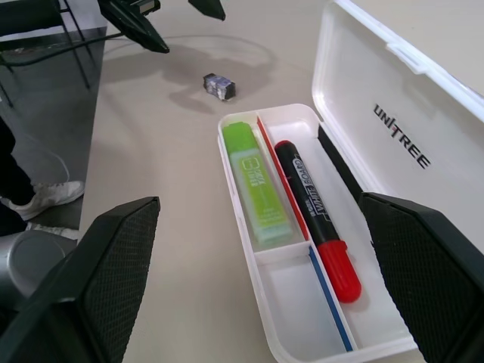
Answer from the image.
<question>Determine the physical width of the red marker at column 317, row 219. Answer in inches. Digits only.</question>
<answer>0.6</answer>
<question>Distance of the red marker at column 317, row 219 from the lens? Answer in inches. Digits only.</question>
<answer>7.3</answer>
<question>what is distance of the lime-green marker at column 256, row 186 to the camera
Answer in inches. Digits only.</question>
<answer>8.2</answer>
